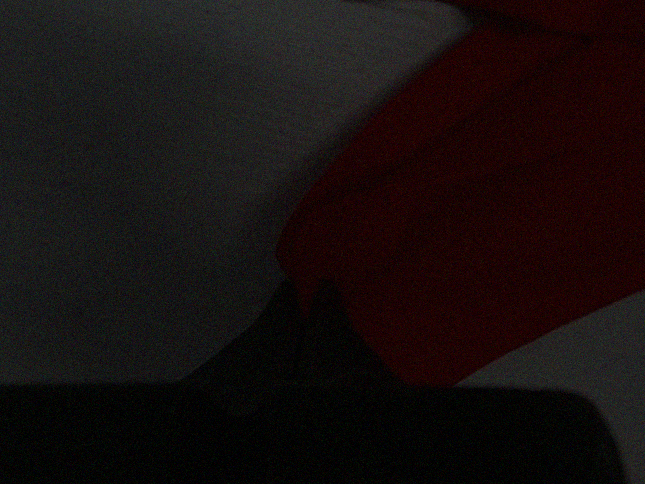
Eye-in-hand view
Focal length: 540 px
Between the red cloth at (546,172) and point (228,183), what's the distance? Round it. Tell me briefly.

~8 cm

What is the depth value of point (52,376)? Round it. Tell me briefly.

Depth: 15 cm.

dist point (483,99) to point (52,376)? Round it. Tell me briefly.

It's about 14 cm.

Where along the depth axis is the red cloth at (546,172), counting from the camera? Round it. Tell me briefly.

The camera is 14 cm from the red cloth at (546,172).

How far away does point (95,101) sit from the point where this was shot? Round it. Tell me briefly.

12 cm.

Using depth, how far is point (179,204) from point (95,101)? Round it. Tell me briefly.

approx 3 cm

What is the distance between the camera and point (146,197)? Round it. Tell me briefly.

It's about 13 cm away.

